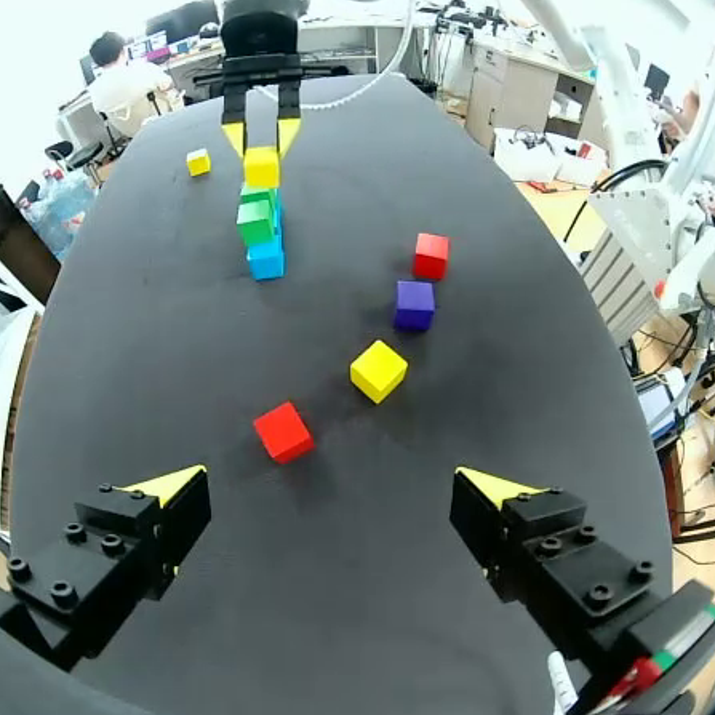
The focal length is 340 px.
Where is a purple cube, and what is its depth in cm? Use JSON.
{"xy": [415, 295], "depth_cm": 26.9}
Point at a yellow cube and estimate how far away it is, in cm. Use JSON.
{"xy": [375, 373], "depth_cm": 23.9}
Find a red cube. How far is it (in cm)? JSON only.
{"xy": [287, 439], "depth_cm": 22.0}
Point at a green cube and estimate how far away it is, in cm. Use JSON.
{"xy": [255, 223], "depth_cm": 28.6}
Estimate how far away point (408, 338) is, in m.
0.284
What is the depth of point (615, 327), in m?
0.505
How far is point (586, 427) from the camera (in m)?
0.228
